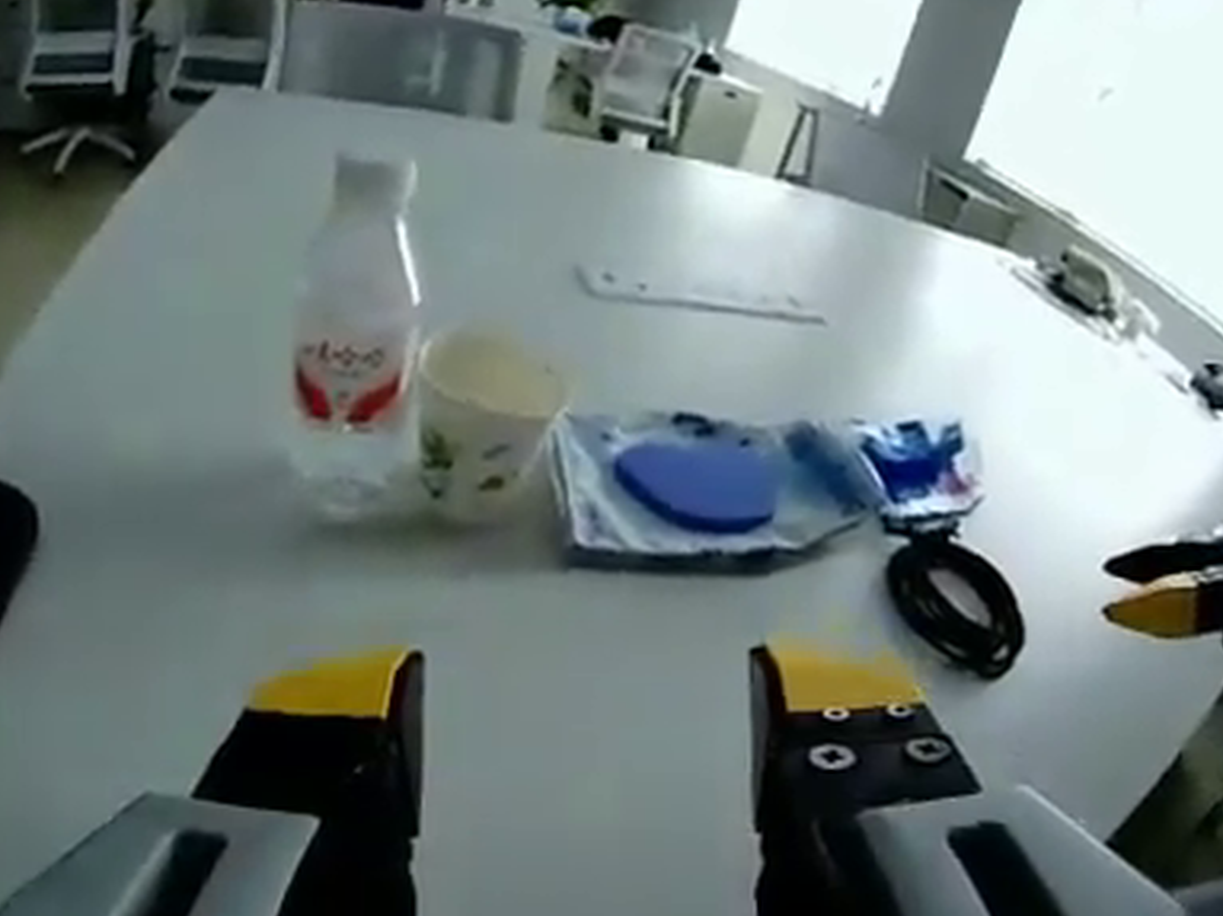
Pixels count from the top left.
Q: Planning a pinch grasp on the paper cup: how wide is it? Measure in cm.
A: 5.8
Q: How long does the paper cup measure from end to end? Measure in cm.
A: 8.8
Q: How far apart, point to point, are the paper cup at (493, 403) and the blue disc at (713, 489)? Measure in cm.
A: 15.0
